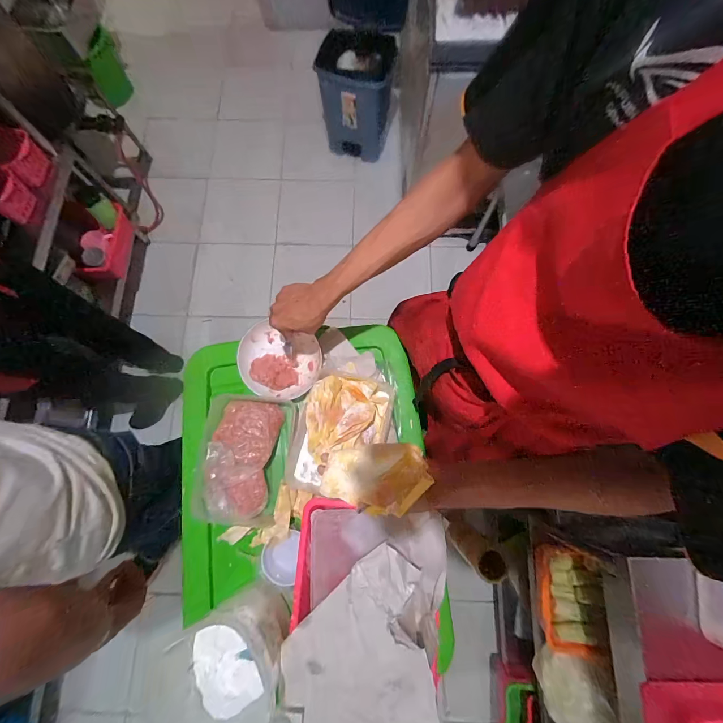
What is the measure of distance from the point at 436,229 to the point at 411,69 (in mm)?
1741

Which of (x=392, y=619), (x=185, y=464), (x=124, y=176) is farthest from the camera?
(x=124, y=176)

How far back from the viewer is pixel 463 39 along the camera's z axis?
0.894 metres

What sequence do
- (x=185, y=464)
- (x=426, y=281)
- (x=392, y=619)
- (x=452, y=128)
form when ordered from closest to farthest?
(x=392, y=619) < (x=185, y=464) < (x=452, y=128) < (x=426, y=281)

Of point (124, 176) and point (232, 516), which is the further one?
point (124, 176)

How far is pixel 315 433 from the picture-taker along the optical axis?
0.648m

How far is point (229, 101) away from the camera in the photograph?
1.946 m

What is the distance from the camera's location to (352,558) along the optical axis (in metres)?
0.548

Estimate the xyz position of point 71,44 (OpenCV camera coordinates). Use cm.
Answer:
(-148.1, -161.7, 169.5)

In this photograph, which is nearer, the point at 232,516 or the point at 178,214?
the point at 232,516

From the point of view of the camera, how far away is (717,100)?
0.165m

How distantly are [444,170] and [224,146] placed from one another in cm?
206.5

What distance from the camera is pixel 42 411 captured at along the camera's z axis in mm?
1235

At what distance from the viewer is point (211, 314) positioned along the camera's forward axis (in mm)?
1781

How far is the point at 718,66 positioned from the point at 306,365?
0.657 metres

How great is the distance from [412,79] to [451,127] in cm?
86.7

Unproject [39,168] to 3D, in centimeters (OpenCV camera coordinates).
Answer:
(-113.0, -67.6, 116.4)

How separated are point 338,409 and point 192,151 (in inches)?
82.45

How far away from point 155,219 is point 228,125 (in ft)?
2.426

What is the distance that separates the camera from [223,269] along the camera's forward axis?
182.2cm

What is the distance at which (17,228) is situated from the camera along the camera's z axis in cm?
117.3

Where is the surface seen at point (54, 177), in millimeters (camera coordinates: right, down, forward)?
(-1117, -668, 1208)
